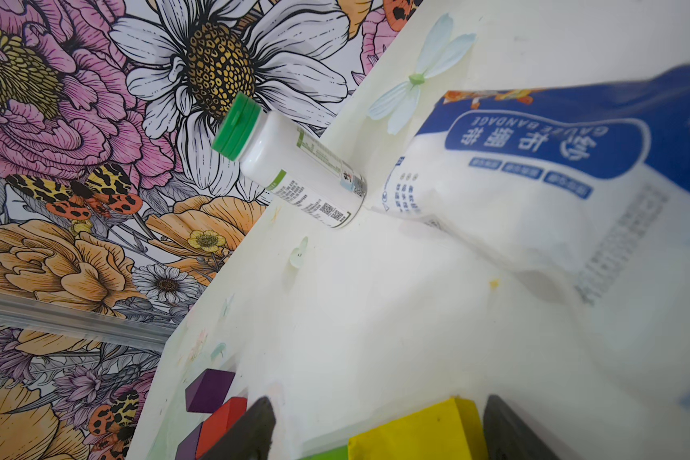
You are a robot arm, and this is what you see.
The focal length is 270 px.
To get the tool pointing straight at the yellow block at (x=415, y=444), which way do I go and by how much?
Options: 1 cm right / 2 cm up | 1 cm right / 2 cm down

1 cm right / 2 cm down

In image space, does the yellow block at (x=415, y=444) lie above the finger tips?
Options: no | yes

no

